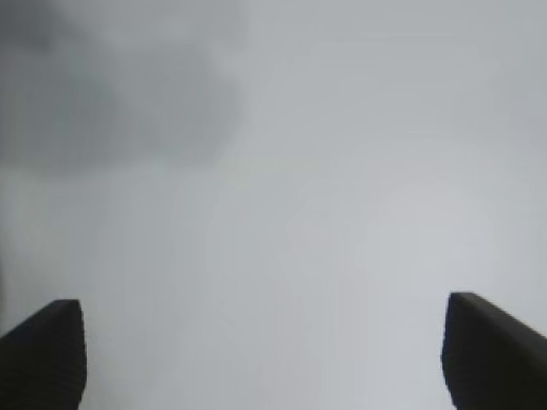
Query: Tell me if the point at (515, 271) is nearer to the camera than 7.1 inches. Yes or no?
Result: no
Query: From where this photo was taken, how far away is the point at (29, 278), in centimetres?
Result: 30.1 centimetres
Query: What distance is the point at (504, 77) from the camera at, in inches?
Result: 11.9 inches
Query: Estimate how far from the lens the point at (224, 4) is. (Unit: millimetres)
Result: 284 millimetres
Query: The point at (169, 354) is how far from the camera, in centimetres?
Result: 31.6 centimetres
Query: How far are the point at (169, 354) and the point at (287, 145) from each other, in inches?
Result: 5.5 inches
